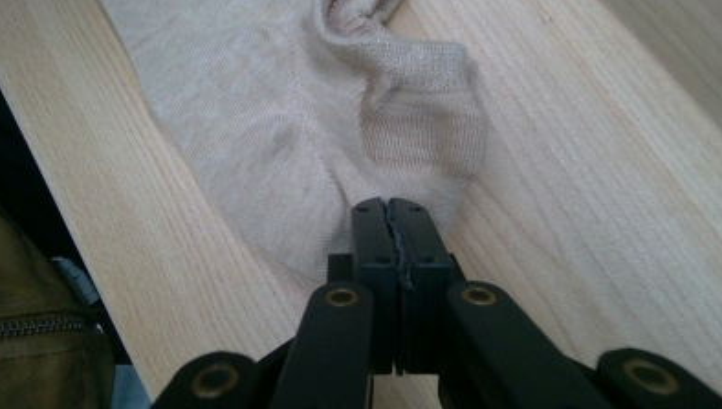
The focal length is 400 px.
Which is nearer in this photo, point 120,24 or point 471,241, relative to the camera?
point 471,241

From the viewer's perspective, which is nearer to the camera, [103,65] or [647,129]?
[647,129]

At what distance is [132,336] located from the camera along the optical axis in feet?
0.39

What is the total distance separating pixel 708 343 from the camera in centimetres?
10.2

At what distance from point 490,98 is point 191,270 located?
0.10 metres

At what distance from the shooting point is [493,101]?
0.383 feet

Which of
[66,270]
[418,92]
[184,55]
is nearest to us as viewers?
[418,92]

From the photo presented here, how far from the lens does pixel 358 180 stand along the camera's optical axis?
0.345 ft

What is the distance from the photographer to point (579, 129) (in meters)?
0.11

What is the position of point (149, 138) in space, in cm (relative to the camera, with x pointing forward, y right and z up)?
(12.7, -6.8, 2.1)

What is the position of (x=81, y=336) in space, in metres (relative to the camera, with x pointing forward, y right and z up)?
(0.188, -0.134, -0.064)

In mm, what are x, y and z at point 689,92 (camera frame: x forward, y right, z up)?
(111, 91, 31)

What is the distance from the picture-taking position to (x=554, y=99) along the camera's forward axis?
4.53 inches

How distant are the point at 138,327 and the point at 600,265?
0.13 meters

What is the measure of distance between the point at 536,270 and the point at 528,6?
0.08 metres

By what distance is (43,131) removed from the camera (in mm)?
131

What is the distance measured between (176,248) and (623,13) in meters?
0.15

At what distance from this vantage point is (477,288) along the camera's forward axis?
0.206 feet

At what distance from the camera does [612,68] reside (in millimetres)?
115

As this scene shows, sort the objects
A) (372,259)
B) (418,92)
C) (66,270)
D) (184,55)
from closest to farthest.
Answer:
(372,259), (418,92), (184,55), (66,270)

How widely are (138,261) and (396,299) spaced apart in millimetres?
92

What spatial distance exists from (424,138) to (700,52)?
0.08 metres

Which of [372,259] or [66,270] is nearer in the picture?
[372,259]
